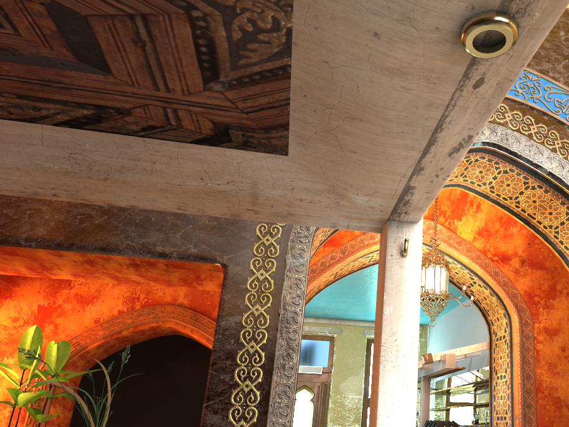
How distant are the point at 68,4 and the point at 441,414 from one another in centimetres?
1355

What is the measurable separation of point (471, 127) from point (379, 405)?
1.52 meters

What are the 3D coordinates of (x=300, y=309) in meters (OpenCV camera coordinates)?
(0.16, 0.89, 4.90)

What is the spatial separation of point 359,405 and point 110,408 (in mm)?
8445

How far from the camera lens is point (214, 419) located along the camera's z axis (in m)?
4.65

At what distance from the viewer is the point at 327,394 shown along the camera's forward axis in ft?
49.8

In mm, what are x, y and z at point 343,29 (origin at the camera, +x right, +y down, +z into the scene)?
(186, -600, 1775)

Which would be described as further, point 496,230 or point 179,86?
point 496,230

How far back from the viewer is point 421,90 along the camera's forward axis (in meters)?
1.90

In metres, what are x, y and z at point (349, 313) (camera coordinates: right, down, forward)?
(1.89, 2.86, 14.92)

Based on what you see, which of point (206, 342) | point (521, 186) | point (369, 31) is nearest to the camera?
point (369, 31)

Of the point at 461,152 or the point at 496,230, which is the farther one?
the point at 496,230

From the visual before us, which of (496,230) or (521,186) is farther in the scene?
(496,230)

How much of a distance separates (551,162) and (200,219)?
3.82 metres

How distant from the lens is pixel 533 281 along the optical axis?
8377 millimetres

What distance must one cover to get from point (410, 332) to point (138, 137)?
170 centimetres

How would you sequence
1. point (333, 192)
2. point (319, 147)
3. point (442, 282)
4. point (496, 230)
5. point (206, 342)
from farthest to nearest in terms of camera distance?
point (496, 230), point (206, 342), point (442, 282), point (333, 192), point (319, 147)

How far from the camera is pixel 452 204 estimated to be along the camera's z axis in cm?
853

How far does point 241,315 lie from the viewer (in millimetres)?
4992

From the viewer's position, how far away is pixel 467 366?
1168 centimetres

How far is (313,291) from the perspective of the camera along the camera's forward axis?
8881 millimetres

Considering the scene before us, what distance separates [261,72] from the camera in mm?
2127

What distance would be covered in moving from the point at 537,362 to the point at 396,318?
641 cm
